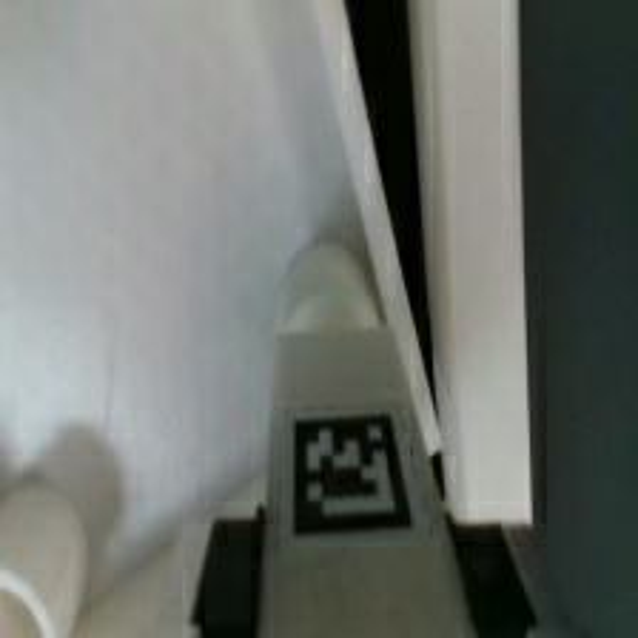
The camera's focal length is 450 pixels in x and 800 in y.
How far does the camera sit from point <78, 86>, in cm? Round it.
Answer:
13 centimetres
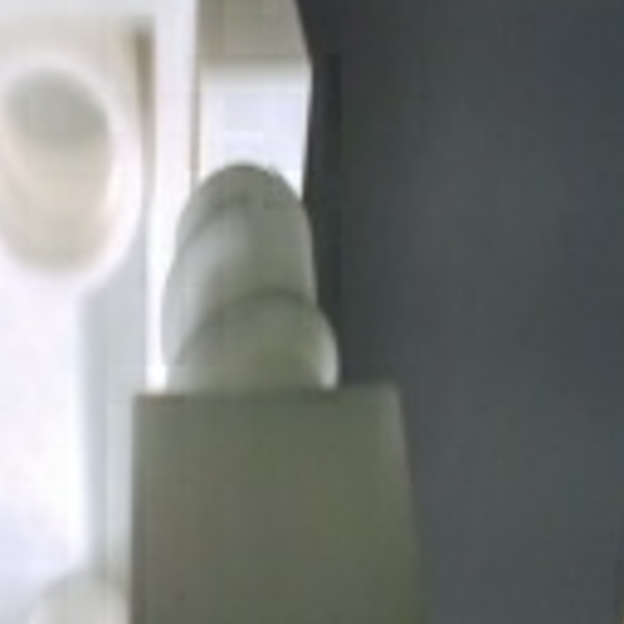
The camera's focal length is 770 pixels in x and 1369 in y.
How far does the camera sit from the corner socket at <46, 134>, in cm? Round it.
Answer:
15 centimetres
